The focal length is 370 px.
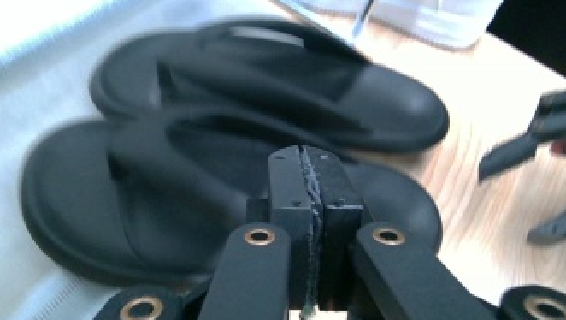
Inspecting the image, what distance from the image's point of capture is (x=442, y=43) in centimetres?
42.5

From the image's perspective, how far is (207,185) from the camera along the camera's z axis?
0.19m

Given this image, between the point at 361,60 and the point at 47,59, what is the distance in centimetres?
26.8

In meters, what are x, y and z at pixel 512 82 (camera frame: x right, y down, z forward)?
(0.254, -0.085, 0.427)

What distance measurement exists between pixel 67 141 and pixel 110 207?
2.43 inches

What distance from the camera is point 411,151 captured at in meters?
0.29

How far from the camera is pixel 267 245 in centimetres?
7.2

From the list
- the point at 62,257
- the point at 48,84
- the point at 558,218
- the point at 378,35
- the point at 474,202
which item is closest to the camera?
the point at 62,257

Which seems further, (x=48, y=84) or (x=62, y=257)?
(x=48, y=84)

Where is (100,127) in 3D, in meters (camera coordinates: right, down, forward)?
(-0.128, -0.023, 0.254)

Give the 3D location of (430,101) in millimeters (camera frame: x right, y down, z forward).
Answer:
(119, -47, 309)

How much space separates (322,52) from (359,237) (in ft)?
0.89

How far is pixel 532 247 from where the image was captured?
1.047 feet

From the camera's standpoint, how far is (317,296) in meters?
0.09

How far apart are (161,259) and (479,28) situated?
398 mm

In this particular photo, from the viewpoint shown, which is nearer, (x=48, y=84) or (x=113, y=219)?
(x=113, y=219)

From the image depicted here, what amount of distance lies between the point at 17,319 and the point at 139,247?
3.23 inches

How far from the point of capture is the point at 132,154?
210 mm

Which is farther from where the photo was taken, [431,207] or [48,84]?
[48,84]

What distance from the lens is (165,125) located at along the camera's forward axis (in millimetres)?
226

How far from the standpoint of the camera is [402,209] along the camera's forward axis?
262 mm

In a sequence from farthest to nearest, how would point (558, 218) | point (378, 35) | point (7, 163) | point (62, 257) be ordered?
point (378, 35) > point (7, 163) > point (558, 218) > point (62, 257)

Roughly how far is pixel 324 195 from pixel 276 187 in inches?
0.49
